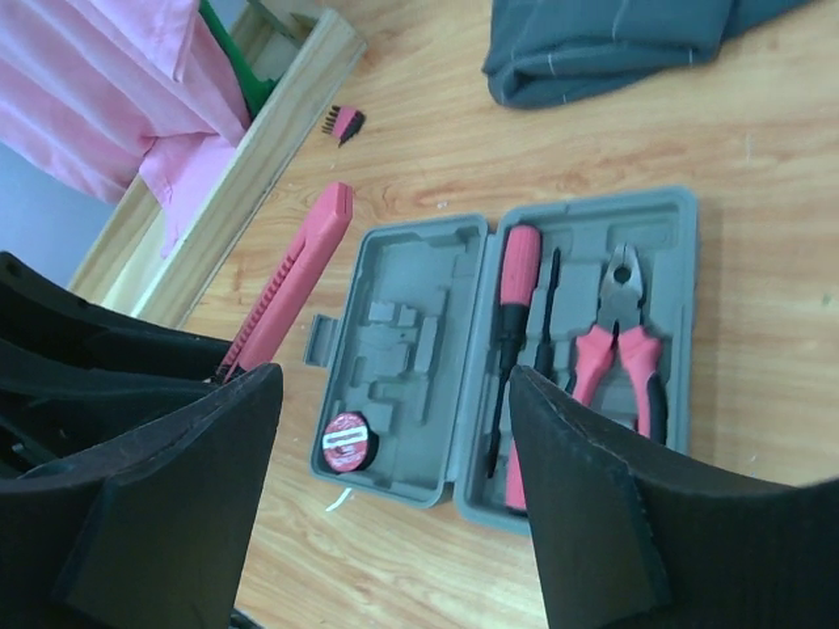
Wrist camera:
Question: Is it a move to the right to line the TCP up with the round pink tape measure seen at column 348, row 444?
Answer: no

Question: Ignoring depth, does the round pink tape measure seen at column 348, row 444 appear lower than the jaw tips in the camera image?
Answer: Yes.

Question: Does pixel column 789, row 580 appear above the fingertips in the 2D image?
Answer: No.

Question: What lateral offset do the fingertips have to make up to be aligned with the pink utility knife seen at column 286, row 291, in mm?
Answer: To line the gripper up with the pink utility knife seen at column 286, row 291, it needs to move 52 mm left.

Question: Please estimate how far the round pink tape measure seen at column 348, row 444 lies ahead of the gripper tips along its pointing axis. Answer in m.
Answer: Depth-wise, along the approach, the round pink tape measure seen at column 348, row 444 lies in front of the fingers by 0.083 m.

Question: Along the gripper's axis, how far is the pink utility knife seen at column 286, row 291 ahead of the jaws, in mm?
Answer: Measured along the approach axis, the fingertips are short of the pink utility knife seen at column 286, row 291 by 73 mm.

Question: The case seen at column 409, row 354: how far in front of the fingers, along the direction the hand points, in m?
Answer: Only counting the approach direction, the case seen at column 409, row 354 is forward of the fingertip plane by 0.135 m.

